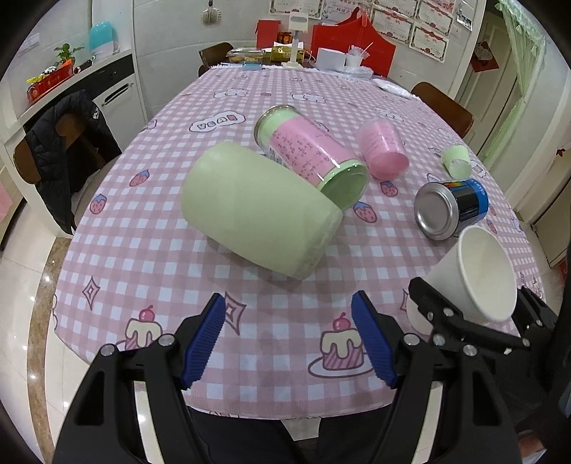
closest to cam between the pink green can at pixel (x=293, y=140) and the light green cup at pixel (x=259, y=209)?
Between the pink green can at pixel (x=293, y=140) and the light green cup at pixel (x=259, y=209), the one that comes first in depth is the light green cup.
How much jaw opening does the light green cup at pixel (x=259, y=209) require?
The light green cup at pixel (x=259, y=209) is roughly 69 millimeters across.
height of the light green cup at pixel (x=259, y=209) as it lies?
In this pose, the height of the light green cup at pixel (x=259, y=209) is 78 millimeters.
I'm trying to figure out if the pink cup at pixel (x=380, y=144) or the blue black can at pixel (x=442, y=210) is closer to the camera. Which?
Of the pink cup at pixel (x=380, y=144) and the blue black can at pixel (x=442, y=210), the lower depth value goes to the blue black can.
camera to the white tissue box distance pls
The depth of the white tissue box is 663 millimeters.
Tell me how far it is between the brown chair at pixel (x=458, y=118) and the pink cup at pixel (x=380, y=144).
The straight-line distance between the brown chair at pixel (x=458, y=118) and the pink cup at pixel (x=380, y=144) is 770 millimeters.
